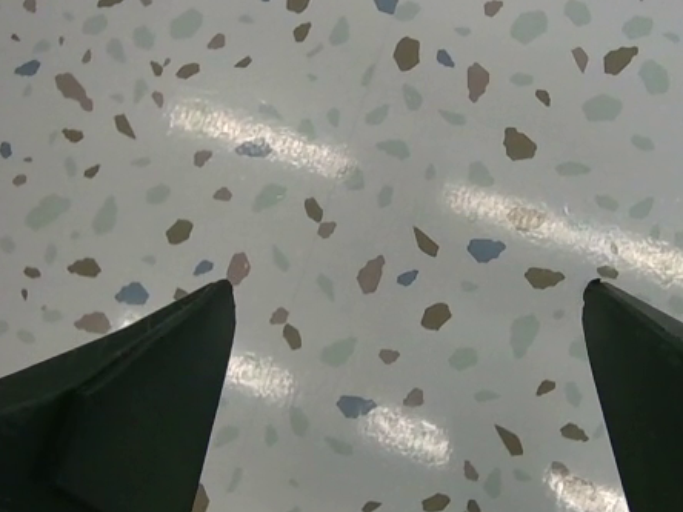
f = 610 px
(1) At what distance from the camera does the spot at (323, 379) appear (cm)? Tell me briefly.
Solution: The camera is separated from the spot at (323, 379) by 31.5 centimetres.
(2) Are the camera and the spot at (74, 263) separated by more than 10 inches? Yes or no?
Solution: yes
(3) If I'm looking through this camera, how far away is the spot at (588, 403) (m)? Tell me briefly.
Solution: The camera sees the spot at (588, 403) at a depth of 0.285 metres.
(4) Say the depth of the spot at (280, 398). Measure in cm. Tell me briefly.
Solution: The spot at (280, 398) lies at roughly 31.9 centimetres from the camera.
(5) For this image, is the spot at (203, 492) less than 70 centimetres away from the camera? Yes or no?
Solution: yes
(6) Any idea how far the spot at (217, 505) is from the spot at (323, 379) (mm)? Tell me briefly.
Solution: The estimated distance from the spot at (323, 379) to the spot at (217, 505) is 84 millimetres.
